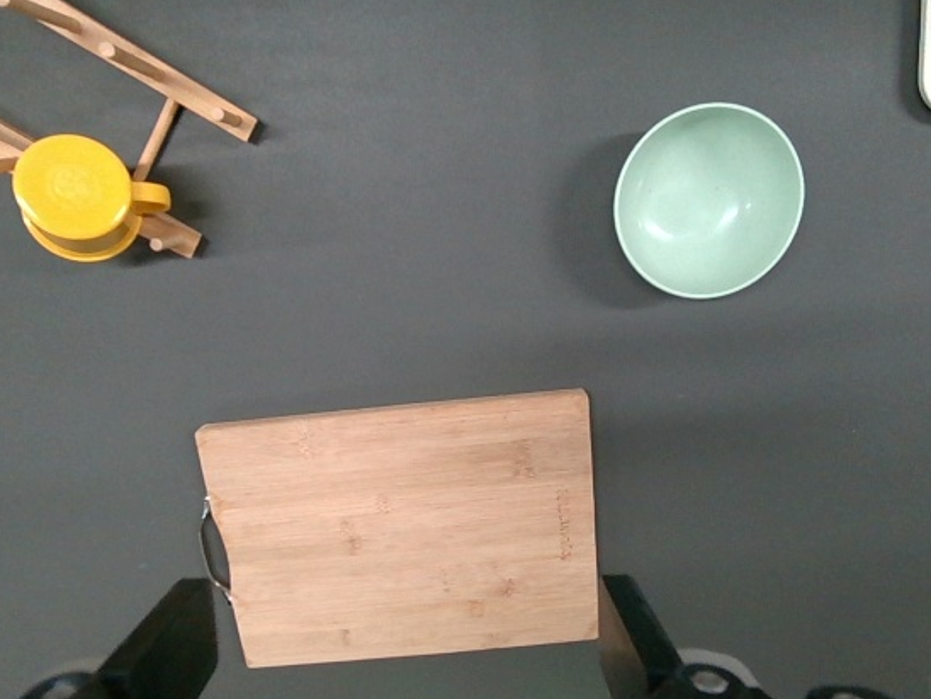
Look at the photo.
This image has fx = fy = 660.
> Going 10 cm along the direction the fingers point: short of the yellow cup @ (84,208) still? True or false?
true
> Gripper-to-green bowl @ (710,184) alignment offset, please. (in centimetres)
right by 20.8 cm, up by 17.3 cm
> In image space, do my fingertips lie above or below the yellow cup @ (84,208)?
below
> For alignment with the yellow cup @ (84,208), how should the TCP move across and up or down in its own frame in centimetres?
left by 22.3 cm, up by 14.2 cm
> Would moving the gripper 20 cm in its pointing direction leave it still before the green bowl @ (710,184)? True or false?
true
